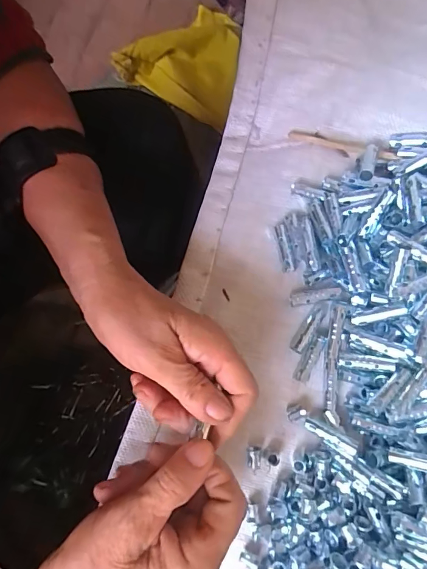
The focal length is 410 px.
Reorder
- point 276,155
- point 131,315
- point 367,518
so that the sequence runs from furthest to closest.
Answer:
1. point 276,155
2. point 367,518
3. point 131,315

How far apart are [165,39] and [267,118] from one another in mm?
633

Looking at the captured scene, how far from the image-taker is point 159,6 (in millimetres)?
1272

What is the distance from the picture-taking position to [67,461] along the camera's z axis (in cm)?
59.5

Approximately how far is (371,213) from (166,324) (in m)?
0.18

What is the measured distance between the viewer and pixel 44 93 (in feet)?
0.96

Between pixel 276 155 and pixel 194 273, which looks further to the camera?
pixel 276 155

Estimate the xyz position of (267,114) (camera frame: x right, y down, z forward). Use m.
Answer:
(0.046, -0.147, 0.353)

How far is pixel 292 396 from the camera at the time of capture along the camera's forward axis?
1.007 ft

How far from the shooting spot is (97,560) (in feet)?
0.66

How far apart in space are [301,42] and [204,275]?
0.619ft

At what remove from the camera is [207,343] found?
0.24m

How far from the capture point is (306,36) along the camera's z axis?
0.30m

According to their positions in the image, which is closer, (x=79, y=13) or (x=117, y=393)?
(x=117, y=393)

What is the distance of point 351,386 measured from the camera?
0.31 meters

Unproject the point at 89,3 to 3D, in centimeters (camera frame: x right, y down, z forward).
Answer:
(-40.8, -92.6, 134.7)

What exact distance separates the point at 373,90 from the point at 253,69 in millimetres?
95

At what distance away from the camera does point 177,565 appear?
0.20 m

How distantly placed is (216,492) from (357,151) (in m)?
0.28

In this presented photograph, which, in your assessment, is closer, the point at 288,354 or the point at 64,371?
the point at 288,354

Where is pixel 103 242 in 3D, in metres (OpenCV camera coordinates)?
(-0.069, -0.026, 0.259)

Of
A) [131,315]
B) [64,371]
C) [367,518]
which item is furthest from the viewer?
[64,371]

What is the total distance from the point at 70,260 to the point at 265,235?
0.507ft
